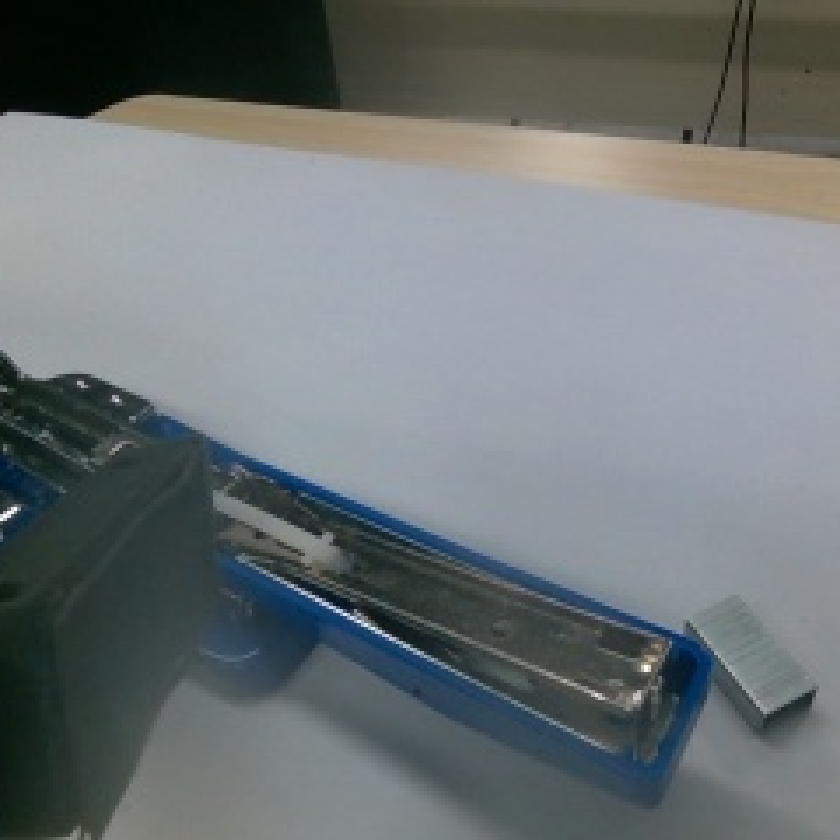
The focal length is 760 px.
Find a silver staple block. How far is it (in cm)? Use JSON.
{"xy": [771, 687], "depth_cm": 14.2}
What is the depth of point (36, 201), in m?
0.391
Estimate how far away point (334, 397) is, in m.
0.237
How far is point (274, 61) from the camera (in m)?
1.161
